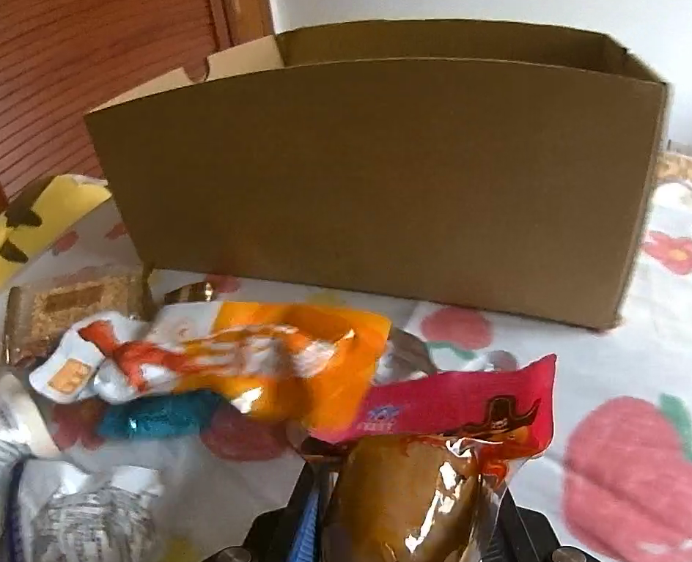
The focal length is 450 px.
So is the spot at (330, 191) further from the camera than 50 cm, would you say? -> No.
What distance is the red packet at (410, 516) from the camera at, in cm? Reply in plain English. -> About 8.3 cm.
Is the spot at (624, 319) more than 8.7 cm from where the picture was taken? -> Yes.
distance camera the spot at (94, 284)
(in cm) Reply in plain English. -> Close to 24.0 cm.
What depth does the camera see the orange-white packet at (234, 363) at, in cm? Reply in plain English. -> The camera is 15.9 cm from the orange-white packet at (234, 363).
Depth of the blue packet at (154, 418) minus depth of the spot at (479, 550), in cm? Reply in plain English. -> Approximately 8.9 cm.
